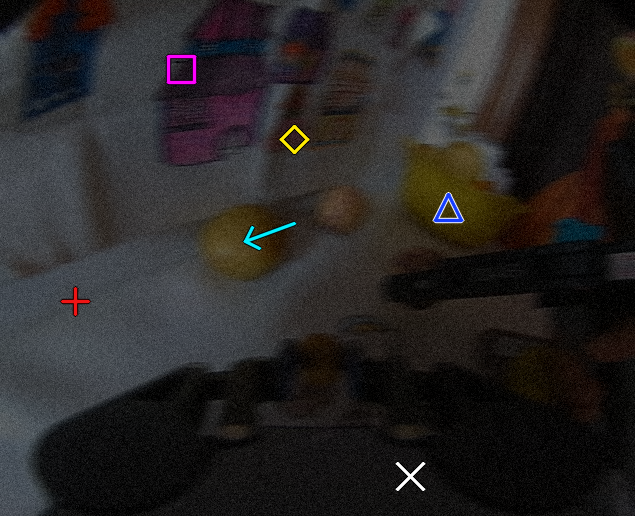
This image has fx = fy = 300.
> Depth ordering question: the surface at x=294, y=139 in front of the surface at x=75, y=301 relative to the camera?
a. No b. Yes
a. No
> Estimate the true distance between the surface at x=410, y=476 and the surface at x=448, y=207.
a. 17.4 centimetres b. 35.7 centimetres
b. 35.7 centimetres
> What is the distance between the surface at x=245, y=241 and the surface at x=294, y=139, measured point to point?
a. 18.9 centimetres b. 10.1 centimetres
b. 10.1 centimetres
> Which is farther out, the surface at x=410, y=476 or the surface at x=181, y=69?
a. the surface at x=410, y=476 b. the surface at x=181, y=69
b. the surface at x=181, y=69
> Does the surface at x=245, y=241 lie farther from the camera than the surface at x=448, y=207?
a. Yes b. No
b. No
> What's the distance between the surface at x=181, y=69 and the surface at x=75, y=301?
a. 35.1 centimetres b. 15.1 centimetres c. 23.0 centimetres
b. 15.1 centimetres
